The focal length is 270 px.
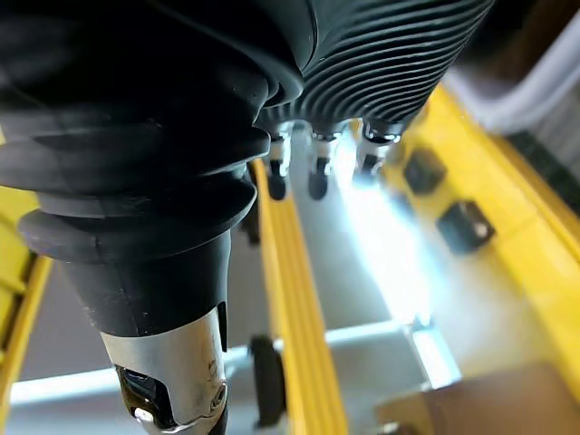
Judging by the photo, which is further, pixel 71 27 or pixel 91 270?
pixel 91 270

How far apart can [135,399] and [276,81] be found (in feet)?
0.311

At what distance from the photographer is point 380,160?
15.5 centimetres

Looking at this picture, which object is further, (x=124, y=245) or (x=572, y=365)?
(x=572, y=365)

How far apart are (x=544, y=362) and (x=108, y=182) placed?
75.0cm

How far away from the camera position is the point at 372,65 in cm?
7.6

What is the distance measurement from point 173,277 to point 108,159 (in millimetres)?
30

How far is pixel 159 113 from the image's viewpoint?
0.158 feet

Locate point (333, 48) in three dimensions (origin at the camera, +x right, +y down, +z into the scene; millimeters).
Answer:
(12, -44, 66)

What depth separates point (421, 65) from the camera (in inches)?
3.08

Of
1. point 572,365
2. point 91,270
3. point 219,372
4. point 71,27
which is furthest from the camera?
point 572,365

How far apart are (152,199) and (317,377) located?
40.8 cm

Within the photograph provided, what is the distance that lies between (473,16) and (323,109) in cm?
4.4

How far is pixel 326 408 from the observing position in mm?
374

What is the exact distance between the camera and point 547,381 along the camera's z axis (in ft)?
1.675

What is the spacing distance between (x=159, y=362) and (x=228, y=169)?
56mm

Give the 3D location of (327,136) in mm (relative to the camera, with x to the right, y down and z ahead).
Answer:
(22, -46, 135)

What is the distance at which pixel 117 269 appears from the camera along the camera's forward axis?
6.0cm

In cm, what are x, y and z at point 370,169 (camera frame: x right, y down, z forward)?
(5.0, -3.4, 15.8)

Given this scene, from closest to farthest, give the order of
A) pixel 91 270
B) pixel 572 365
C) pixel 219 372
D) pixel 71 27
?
pixel 71 27
pixel 91 270
pixel 219 372
pixel 572 365

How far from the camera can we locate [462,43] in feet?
0.240

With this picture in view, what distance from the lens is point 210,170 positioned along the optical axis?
0.057 m
